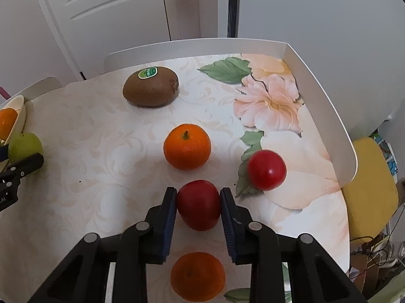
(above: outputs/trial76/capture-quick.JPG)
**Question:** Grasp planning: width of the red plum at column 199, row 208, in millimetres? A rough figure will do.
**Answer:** 30 millimetres

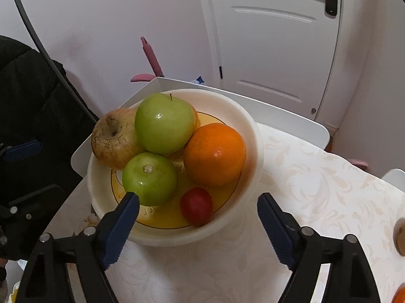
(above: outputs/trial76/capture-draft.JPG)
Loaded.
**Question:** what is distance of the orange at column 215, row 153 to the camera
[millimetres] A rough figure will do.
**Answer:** 142 millimetres

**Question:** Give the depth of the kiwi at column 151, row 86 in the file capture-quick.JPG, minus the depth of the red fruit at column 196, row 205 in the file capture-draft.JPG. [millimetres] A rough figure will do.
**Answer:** 24 millimetres

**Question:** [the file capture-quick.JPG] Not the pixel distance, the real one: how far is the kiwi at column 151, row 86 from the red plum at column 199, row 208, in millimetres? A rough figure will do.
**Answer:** 124 millimetres

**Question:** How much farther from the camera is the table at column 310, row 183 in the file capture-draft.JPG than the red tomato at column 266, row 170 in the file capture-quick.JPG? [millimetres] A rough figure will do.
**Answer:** 37 millimetres

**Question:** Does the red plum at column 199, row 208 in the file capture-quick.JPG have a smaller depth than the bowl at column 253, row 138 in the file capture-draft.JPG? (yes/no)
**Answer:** yes

